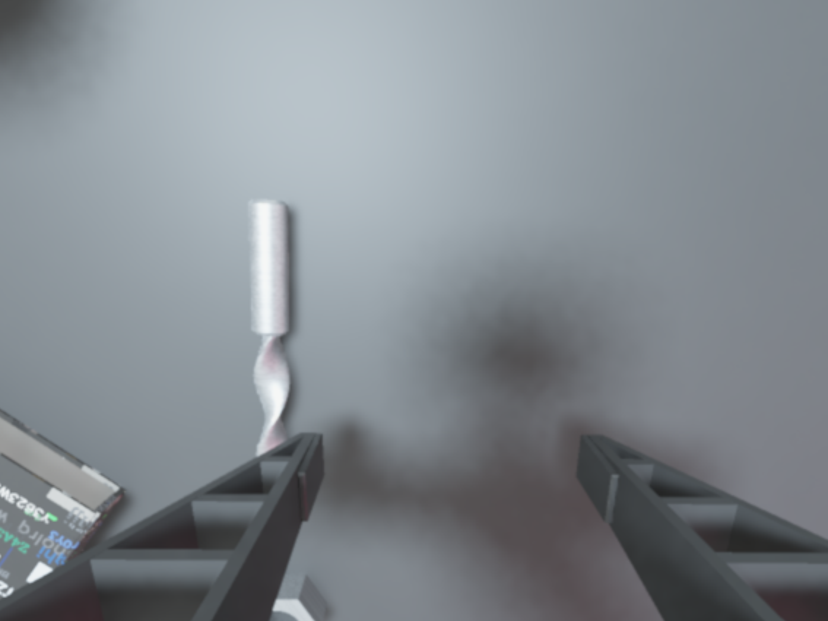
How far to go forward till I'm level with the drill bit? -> Roughly 2.3 centimetres ahead of the tips.
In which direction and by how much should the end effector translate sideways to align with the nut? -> From here, 4.8 centimetres left.
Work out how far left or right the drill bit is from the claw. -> Roughly 5.1 centimetres left.
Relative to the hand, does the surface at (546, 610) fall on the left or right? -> The surface at (546, 610)? right.
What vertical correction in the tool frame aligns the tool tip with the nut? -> 6.7 centimetres down in the tool frame.
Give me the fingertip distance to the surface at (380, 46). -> Around 11.2 centimetres to the surface at (380, 46).
